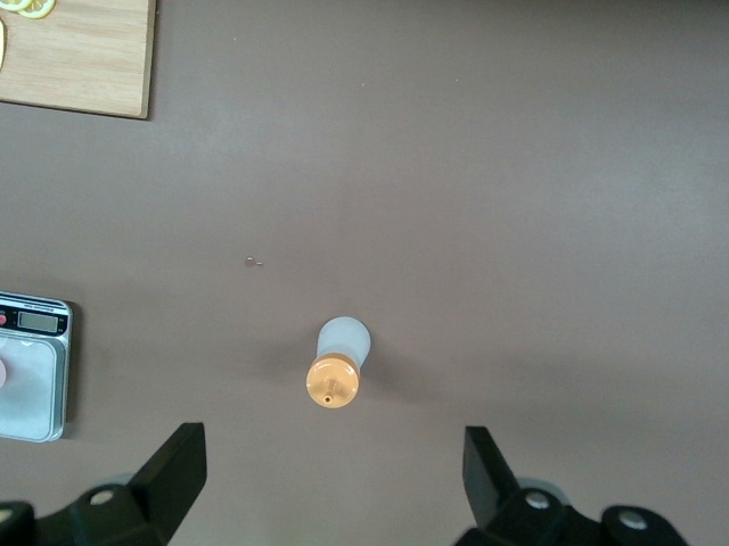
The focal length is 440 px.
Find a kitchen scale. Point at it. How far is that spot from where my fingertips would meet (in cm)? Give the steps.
Where the fingertips would meet: at (338, 435), depth ≈ 16.4 cm
Kitchen scale: at (34, 323), depth ≈ 59.7 cm
Forward = object depth - fingertip depth = 59.7 - 16.4 = 43.3 cm
Right of the fingertips ≈ -44.4 cm
Down from the fingertips ≈ 0.7 cm
Total distance = sqrt(forward^2 + right^2 + down^2) = sqrt(43.3^2 + (-44.4)^2 + 0.7^2) = 62.0 cm
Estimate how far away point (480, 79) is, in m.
0.56
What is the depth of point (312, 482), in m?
0.63
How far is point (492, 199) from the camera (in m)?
0.57
